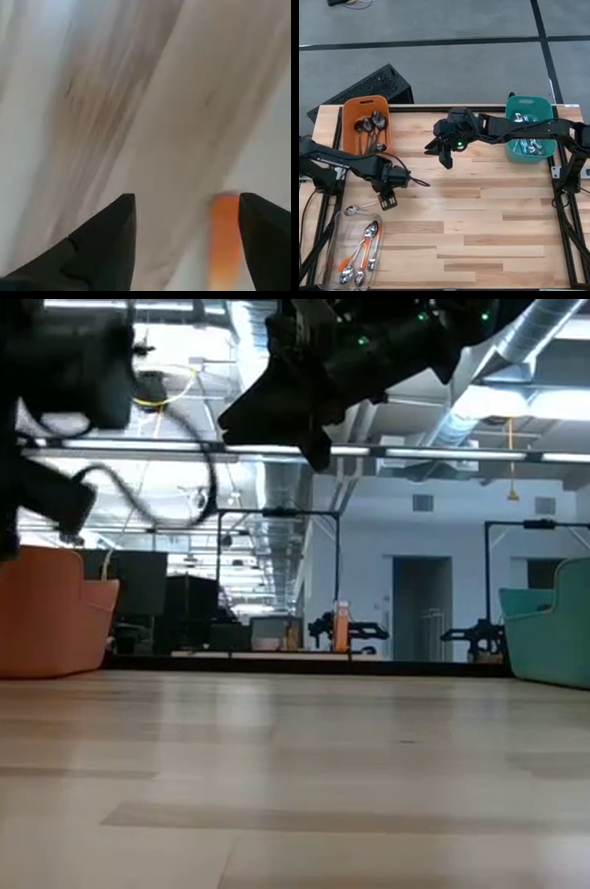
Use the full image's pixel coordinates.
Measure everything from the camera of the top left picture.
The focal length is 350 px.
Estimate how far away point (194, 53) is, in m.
0.129
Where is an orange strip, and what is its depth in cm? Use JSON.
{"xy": [225, 236], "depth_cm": 15.6}
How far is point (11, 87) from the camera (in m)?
0.132
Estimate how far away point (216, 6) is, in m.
0.123
